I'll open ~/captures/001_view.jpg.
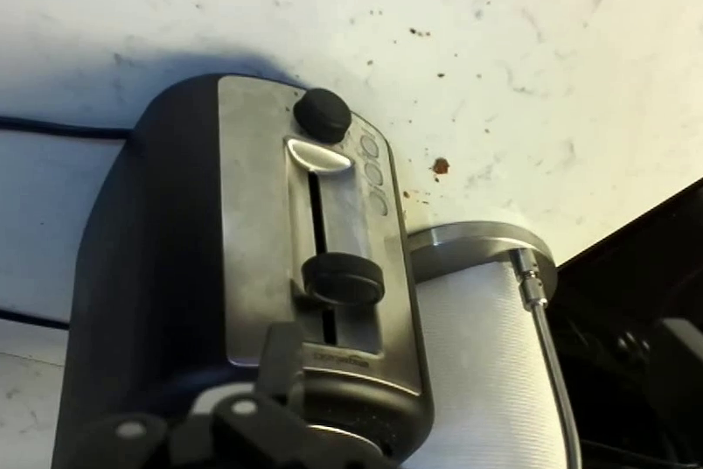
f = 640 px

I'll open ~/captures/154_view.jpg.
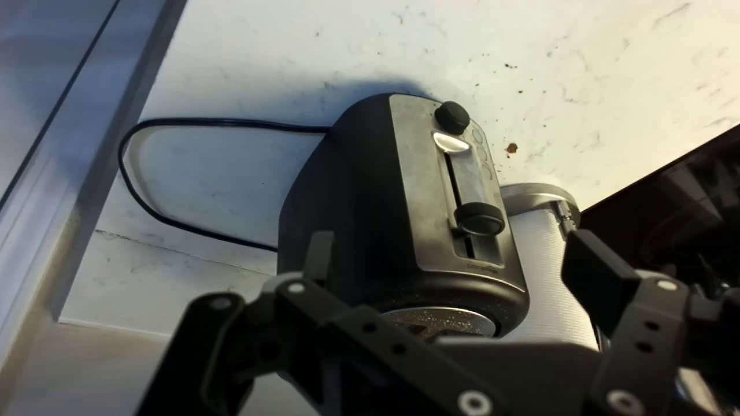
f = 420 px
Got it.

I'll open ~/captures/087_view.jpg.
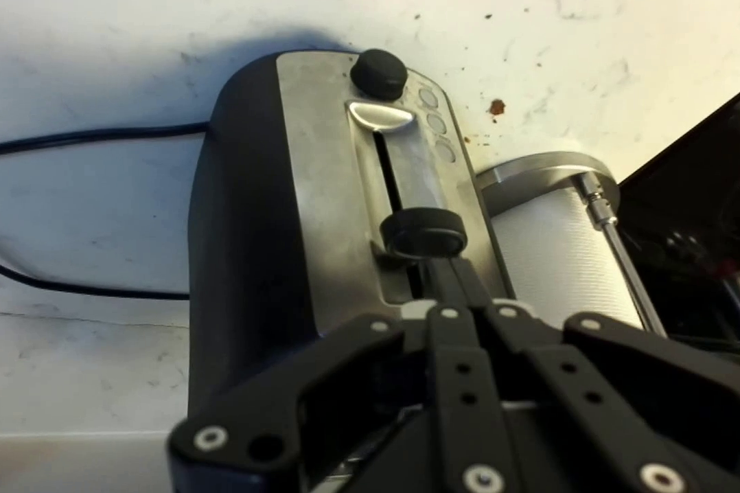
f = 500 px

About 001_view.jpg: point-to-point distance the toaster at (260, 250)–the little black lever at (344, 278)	3.8 centimetres
